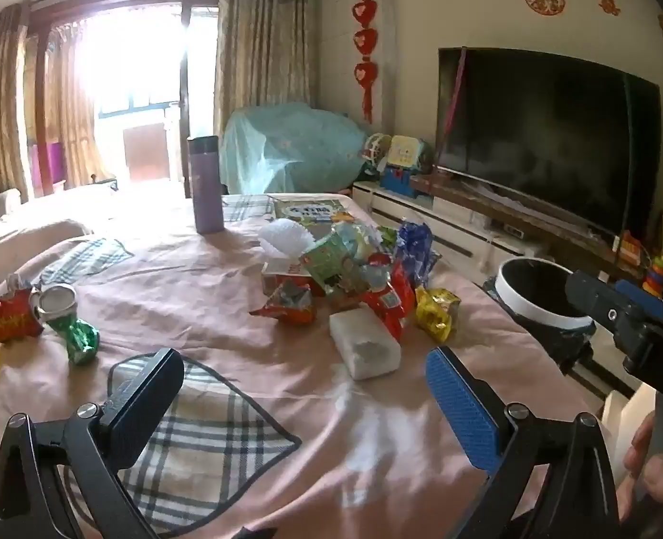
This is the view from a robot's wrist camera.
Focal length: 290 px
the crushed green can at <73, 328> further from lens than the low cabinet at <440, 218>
No.
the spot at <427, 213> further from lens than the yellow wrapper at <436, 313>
Yes.
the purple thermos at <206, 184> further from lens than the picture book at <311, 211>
No.
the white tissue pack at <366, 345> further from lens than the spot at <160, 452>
Yes.
